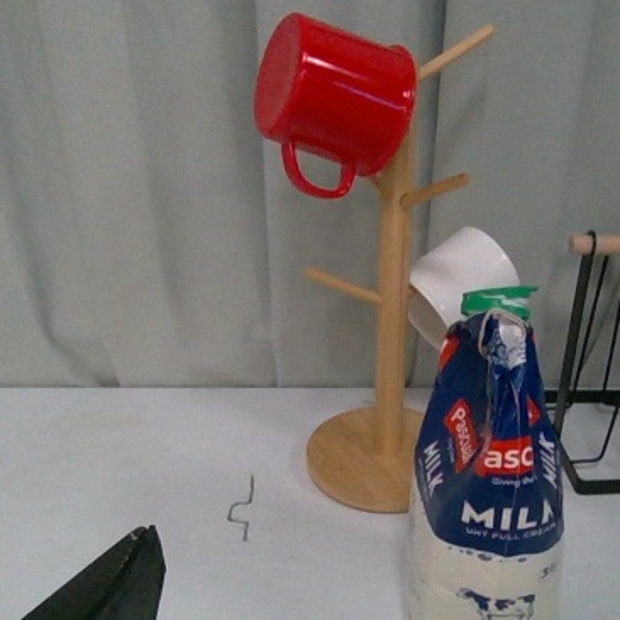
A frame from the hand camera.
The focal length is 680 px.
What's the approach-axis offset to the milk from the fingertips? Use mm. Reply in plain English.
154 millimeters forward.

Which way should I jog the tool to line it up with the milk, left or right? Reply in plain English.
The answer is right.

